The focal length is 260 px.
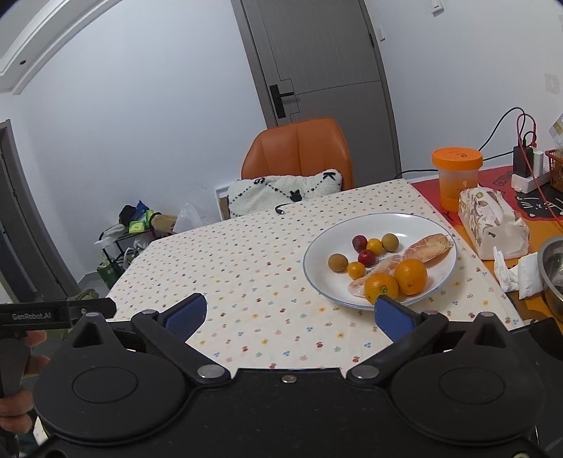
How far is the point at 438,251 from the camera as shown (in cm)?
28.1

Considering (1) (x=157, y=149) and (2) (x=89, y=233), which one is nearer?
(1) (x=157, y=149)

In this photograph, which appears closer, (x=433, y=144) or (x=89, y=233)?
(x=433, y=144)

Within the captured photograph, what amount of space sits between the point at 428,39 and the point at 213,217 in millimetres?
1690

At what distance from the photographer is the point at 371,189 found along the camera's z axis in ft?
1.88

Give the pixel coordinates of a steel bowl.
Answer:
(554,268)

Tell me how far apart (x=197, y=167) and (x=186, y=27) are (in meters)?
1.02

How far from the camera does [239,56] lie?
1383 mm

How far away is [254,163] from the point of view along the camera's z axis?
1.02m

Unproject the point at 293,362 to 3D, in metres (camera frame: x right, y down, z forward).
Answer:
(0.004, 0.131, 0.245)

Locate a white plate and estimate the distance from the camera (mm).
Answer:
(324, 240), 377 mm

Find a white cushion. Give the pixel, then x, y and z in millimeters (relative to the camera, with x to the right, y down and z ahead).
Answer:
[285, 196], at (-14, -130, 923)

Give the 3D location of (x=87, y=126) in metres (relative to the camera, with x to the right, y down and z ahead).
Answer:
(-1.594, -0.842, 1.498)

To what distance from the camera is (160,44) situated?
4.239 feet

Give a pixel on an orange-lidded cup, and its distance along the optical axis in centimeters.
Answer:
(456, 178), 37.3 centimeters

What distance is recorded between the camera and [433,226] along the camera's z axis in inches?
12.77

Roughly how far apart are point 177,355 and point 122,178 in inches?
83.80

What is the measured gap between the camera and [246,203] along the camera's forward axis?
956 mm

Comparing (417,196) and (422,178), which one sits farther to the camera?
(422,178)

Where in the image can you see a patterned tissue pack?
(493, 222)

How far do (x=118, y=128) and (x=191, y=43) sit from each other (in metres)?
0.81

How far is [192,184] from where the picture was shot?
1762 millimetres
